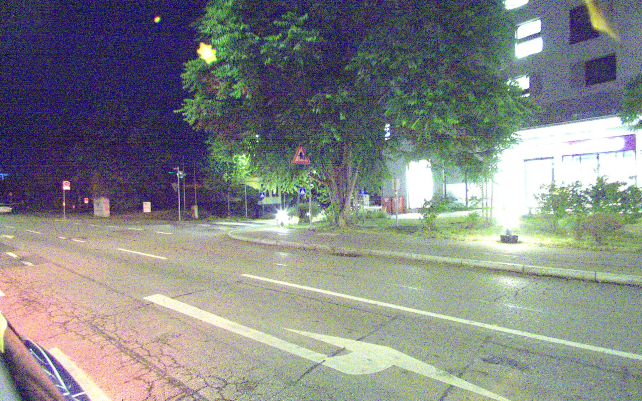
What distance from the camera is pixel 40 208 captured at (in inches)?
1776

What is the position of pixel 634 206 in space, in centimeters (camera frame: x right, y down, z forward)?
(849, 17, 890)

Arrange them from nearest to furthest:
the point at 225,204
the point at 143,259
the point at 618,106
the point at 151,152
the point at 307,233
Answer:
the point at 143,259 → the point at 307,233 → the point at 618,106 → the point at 151,152 → the point at 225,204

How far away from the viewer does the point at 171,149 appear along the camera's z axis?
1257 inches

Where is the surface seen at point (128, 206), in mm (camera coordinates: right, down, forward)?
(-16646, 589, 29594)

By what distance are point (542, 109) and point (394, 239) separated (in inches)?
207

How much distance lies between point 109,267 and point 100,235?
901 centimetres

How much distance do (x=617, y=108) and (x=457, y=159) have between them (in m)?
8.77

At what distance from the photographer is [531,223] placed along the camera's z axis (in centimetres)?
1266

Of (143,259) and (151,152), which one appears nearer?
(143,259)

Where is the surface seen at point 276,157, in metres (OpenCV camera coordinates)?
(-1.48, -1.52, 12.54)

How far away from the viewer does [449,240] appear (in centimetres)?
910

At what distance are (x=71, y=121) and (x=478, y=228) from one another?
145 feet

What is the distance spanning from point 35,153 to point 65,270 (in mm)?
48654

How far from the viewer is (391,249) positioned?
8291 mm

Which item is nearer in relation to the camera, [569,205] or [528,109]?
[528,109]

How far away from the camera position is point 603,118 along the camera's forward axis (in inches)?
554

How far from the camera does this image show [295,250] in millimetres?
9431

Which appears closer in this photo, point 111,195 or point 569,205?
point 569,205

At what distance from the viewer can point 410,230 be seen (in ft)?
39.5

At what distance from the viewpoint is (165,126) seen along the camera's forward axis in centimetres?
3121

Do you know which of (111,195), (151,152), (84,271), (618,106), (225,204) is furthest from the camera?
(225,204)

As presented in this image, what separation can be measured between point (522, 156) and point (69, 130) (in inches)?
1762
